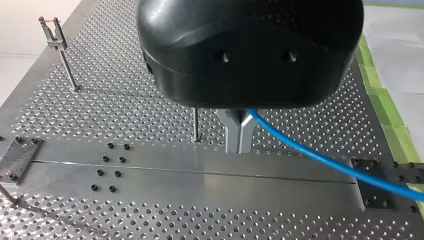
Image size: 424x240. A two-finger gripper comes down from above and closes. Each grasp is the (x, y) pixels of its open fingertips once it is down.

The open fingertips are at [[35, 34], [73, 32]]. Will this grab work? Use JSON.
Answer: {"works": true}

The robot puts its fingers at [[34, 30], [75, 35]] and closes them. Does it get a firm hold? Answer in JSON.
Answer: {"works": true}

